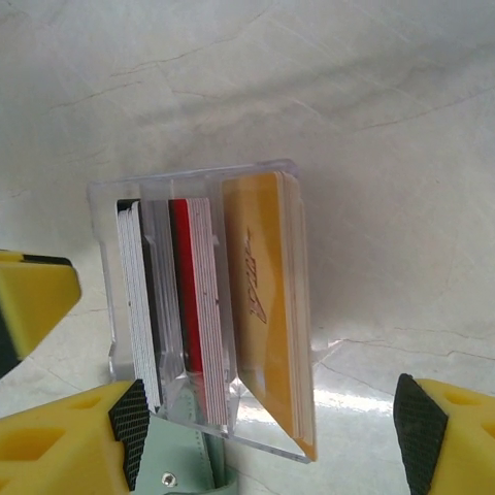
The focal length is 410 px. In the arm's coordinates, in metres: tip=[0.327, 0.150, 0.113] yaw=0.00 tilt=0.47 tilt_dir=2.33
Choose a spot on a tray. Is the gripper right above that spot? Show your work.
Tray: pixel (176, 469)
Going straight down, the gripper lands at: (342, 297)
Gap right in the image ≈ -0.089 m
Gap up in the image ≈ -0.103 m
Image right, in the arm's axes = (cos(yaw), sin(yaw)) = (cos(0.00), sin(0.00)) = (1.000, 0.000)
Image up, in the arm's axes = (-sin(yaw), cos(yaw)) = (0.000, 1.000)
Move = gap right × image right + gap up × image up = -0.089 × (1.000, 0.000) + (-0.103) × (0.000, 1.000) = (-0.089, -0.103) m
Goal = tip + move = (0.327, 0.150) + (-0.089, -0.103) = (0.238, 0.047) m
Distance to move = √((-0.089)² + (-0.103)²) = 0.136 m
Lined up (within 0.02 m)? 0.136 ≥ 0.02, so no
